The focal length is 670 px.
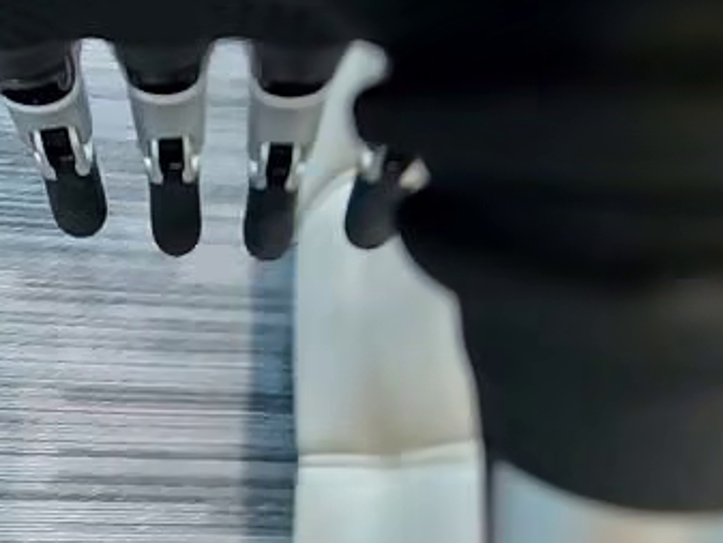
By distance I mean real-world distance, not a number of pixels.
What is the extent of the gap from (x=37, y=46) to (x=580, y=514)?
0.315ft

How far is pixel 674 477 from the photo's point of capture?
0.07 m

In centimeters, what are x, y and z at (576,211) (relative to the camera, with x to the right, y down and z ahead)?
(1.8, -0.5, 6.0)

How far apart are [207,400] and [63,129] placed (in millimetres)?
443

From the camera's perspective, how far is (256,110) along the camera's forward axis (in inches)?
6.48

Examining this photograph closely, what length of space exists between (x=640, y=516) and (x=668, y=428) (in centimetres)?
1.2

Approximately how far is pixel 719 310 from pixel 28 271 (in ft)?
1.91

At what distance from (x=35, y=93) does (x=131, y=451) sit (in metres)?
0.46

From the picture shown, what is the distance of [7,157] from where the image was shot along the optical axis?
0.57 meters

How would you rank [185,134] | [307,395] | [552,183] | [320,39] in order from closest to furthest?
[552,183], [320,39], [185,134], [307,395]

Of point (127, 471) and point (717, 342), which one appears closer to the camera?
point (717, 342)

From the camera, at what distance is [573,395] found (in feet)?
0.23

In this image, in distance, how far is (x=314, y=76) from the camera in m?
0.13

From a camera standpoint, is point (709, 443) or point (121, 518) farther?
point (121, 518)

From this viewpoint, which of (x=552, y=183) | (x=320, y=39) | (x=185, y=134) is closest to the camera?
(x=552, y=183)

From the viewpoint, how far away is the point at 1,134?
0.57 m

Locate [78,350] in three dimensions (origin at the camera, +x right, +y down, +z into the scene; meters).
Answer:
(-0.241, 0.067, 0.545)

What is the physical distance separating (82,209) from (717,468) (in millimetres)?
163

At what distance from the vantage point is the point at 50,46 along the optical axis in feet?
0.33

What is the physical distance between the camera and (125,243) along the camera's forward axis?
577 millimetres

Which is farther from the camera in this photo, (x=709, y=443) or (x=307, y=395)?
(x=307, y=395)

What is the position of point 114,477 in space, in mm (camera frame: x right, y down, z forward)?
(-207, 172, 528)

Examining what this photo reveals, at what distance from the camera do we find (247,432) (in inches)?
22.26
